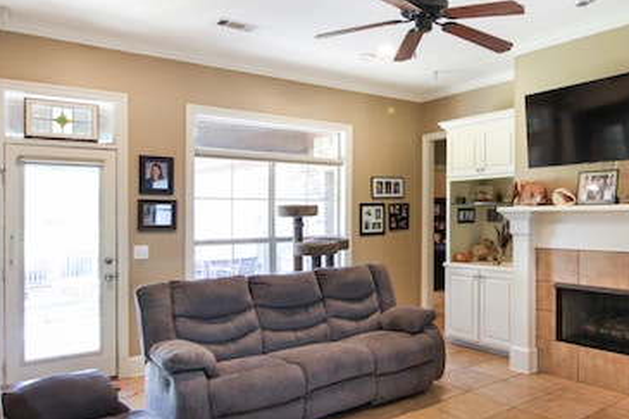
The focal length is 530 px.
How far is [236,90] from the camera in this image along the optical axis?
5.71m

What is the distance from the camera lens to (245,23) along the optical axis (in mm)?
4630

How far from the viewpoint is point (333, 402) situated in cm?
370

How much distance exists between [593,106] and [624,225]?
982 millimetres

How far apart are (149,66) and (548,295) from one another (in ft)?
13.8

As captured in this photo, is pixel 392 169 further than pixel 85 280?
Yes

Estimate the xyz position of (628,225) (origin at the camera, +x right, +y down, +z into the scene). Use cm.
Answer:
(247, 12, 388)

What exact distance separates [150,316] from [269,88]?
300cm

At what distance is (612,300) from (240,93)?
4083 millimetres

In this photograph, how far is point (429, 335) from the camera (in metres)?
4.20

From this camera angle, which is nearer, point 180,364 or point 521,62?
point 180,364

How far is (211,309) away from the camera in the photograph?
394 centimetres

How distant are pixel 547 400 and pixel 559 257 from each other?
4.08ft

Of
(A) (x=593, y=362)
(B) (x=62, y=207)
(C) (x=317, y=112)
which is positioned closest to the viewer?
(A) (x=593, y=362)

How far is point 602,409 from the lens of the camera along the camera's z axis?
3.62 metres

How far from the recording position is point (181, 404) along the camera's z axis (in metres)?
3.20

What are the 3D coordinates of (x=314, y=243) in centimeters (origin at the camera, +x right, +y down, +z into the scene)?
(2, 31, 477)

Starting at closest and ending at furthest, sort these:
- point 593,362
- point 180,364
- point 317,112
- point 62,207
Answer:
point 180,364 → point 593,362 → point 62,207 → point 317,112

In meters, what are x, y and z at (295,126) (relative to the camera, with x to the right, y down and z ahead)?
(-0.17, -0.91, 6.04)

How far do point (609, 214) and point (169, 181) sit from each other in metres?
3.92

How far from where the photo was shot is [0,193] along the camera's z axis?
4703 mm

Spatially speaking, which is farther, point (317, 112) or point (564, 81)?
point (317, 112)

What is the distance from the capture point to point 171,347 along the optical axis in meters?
3.41
